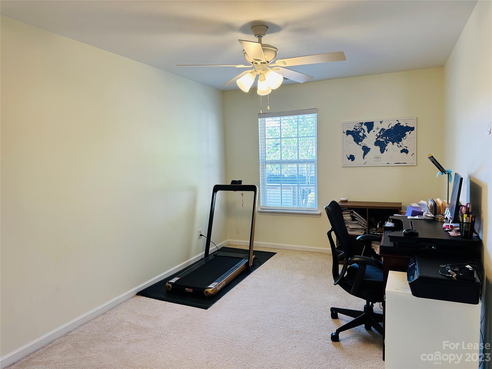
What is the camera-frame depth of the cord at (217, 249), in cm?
473.3
